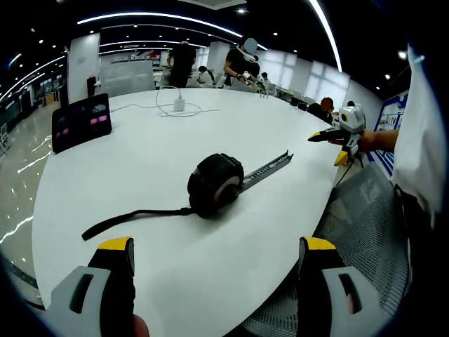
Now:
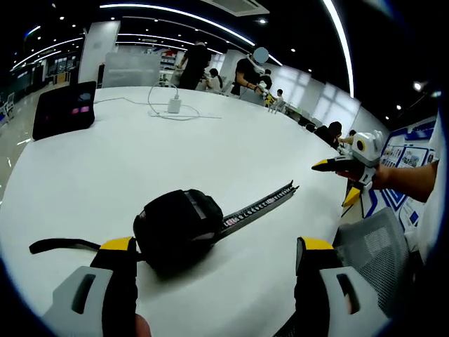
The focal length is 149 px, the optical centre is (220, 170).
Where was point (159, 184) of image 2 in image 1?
[188, 164]
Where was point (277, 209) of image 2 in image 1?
[278, 172]
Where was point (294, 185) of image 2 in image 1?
[289, 154]
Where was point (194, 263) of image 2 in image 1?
[227, 210]
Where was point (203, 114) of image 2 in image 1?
[205, 108]
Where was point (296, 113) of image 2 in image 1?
[287, 94]
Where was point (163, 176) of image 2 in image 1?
[189, 158]
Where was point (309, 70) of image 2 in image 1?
[295, 51]
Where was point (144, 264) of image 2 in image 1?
[192, 216]
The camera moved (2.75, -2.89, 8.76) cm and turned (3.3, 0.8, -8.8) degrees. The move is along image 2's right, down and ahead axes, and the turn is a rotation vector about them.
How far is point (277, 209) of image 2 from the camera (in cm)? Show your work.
Match in image 1: (278, 172)
Lens distortion: too large to triangulate
Depth ~ 26.5 cm
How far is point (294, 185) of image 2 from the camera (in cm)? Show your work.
Match in image 1: (289, 154)
Lens distortion: too large to triangulate
Depth ~ 35.9 cm
